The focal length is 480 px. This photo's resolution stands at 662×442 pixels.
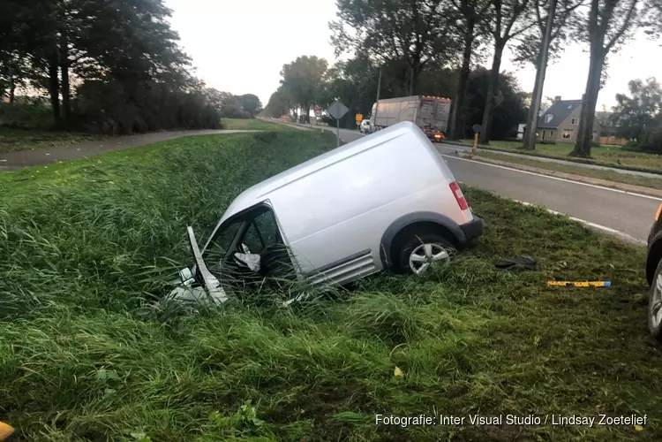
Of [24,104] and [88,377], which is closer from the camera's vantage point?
[88,377]

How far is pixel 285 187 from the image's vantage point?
5527 mm

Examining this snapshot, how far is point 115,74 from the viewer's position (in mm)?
26969

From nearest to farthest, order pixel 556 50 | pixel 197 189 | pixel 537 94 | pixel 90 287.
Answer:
pixel 90 287, pixel 197 189, pixel 537 94, pixel 556 50

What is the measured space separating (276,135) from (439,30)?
63.2 ft

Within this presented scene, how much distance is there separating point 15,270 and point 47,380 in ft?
7.99

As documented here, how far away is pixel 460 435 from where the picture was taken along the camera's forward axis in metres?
2.46

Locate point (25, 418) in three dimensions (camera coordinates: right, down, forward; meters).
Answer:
(-1.70, 1.10, 2.67)

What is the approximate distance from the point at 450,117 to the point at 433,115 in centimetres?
616

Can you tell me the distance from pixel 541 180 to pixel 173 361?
1320 centimetres

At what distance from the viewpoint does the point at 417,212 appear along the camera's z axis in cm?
540

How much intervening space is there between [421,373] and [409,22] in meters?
42.8

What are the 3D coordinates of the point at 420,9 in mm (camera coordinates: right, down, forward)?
(7476, -17641, 40031)

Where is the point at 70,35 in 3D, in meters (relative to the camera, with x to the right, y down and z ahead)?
(-12.66, -8.97, 23.28)

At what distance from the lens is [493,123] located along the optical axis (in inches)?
2504

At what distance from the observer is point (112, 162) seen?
1148 centimetres

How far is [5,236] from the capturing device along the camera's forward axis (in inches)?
211

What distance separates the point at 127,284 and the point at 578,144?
85.7 ft

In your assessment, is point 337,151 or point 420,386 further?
point 337,151

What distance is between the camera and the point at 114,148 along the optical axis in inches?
722

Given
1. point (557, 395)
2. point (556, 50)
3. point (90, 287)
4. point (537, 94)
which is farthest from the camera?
point (556, 50)

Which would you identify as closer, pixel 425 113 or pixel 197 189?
pixel 197 189

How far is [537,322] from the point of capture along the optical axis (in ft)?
12.5
